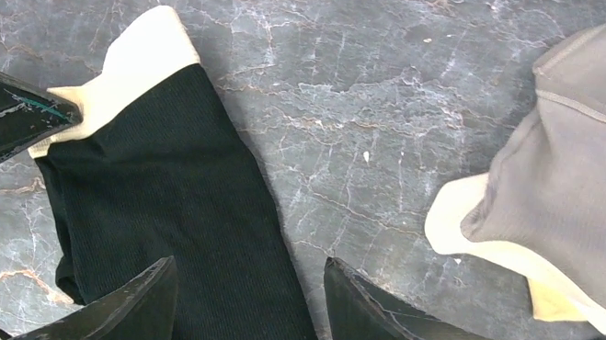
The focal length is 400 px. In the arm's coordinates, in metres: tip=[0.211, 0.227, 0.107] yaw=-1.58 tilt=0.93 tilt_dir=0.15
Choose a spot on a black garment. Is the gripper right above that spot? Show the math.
Black garment: pixel (157, 187)
Spot straight below the gripper: (283, 252)
Gap right in the image: about -0.080 m
Gap up in the image: about 0.041 m
Image right, in the arm's axes = (cos(yaw), sin(yaw)) = (cos(-1.58), sin(-1.58)) = (-0.009, -1.000)
Image up, in the arm's axes = (-sin(yaw), cos(yaw)) = (1.000, -0.009)
Move = gap right * image right + gap up * image up = -0.080 * (-0.009, -1.000) + 0.041 * (1.000, -0.009) = (0.042, 0.080) m
Goal = tip + move = (0.211, 0.227) + (0.042, 0.080) = (0.253, 0.307) m
Distance to move = sqrt(0.042^2 + 0.080^2) = 0.090 m
Lined up (within 0.02 m)? 0.090 >= 0.02, so no
